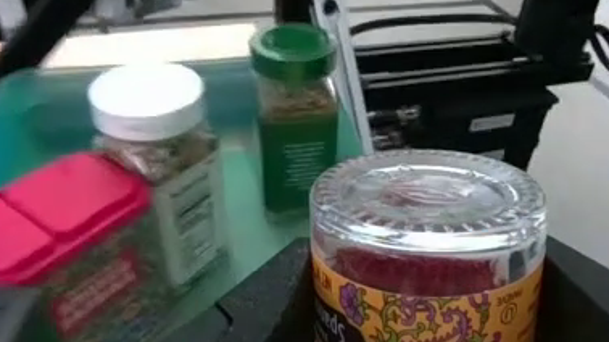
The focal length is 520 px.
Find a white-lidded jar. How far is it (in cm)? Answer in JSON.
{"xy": [145, 95], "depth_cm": 21.5}
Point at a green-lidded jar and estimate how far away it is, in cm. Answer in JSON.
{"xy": [292, 47], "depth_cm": 26.0}
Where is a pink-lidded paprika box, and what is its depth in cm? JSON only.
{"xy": [57, 234], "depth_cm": 18.6}
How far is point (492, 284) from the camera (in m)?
0.08
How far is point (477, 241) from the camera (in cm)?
8.0
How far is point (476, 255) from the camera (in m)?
0.08
